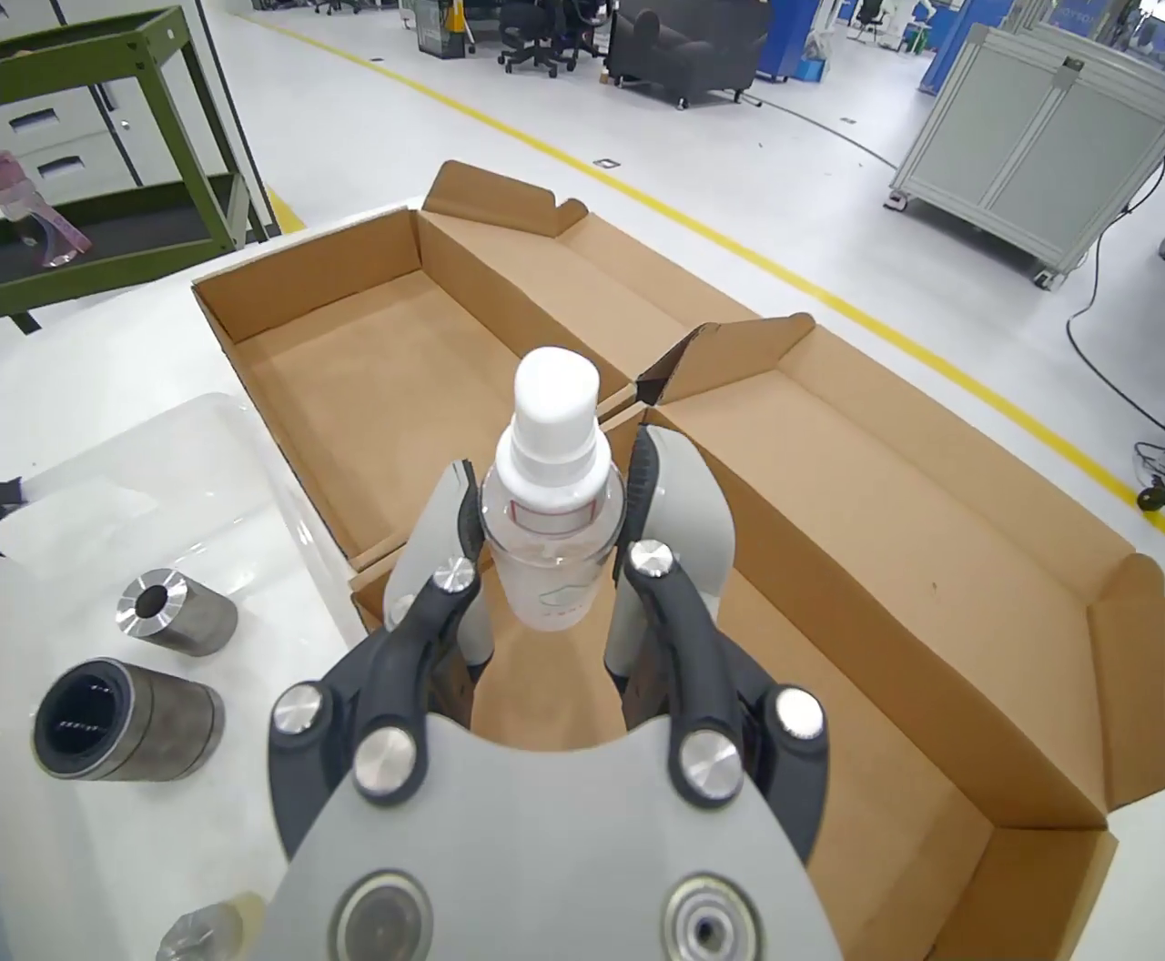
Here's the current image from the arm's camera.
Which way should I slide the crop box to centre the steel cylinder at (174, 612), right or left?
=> left
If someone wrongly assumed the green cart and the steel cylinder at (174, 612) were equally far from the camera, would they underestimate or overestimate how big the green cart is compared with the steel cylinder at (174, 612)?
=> underestimate
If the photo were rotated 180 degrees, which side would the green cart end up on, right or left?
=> right
